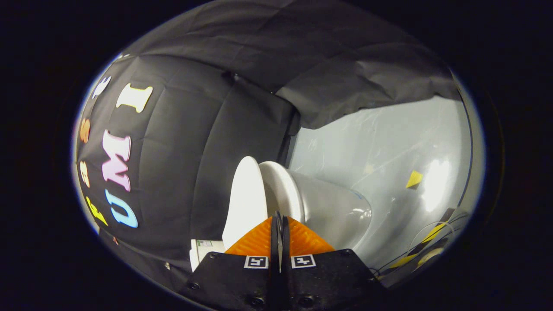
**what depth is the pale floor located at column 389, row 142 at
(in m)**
0.366 m from the camera.

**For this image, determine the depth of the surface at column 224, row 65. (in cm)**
Close to 53.7 cm.

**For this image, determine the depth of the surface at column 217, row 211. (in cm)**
Approximately 75.2 cm.

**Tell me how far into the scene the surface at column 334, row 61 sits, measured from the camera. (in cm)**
Roughly 40.8 cm from the viewpoint.

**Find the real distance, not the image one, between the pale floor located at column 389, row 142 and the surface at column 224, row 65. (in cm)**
roughly 84.6 cm

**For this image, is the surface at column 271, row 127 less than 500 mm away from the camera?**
no

